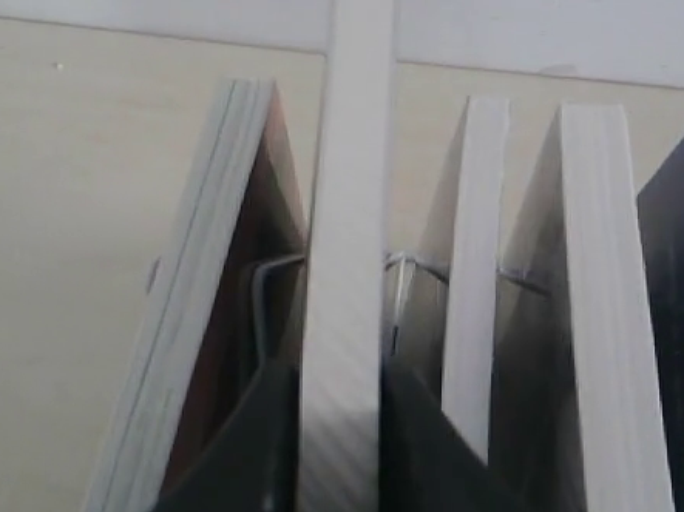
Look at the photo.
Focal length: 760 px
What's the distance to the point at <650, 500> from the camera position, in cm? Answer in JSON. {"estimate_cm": 15.4}
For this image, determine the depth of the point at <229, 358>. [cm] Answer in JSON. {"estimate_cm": 20.6}
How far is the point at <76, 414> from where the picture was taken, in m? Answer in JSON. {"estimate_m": 0.395}
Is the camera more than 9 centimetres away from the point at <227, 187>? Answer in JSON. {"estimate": true}
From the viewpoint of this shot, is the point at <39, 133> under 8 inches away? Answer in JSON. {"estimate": false}
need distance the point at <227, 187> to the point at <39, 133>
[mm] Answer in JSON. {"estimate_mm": 324}
